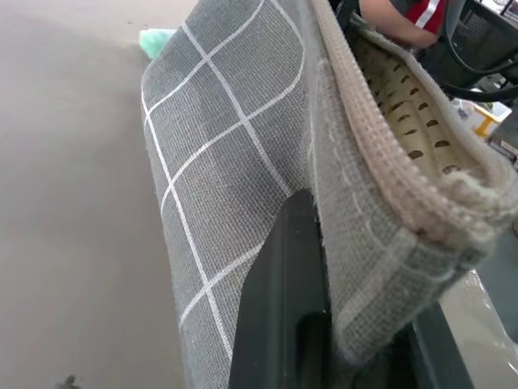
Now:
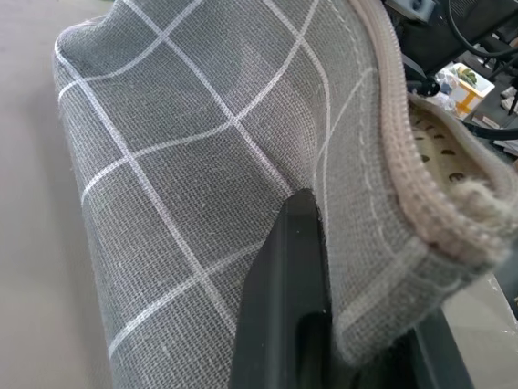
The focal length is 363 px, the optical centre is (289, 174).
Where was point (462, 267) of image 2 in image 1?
on the gripper
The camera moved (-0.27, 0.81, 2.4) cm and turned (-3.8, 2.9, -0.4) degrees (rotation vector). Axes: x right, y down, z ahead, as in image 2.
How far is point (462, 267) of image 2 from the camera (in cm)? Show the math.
Same point in image 1: it moves with the camera, so can't triangulate
Depth by eye ≈ 6.2 cm
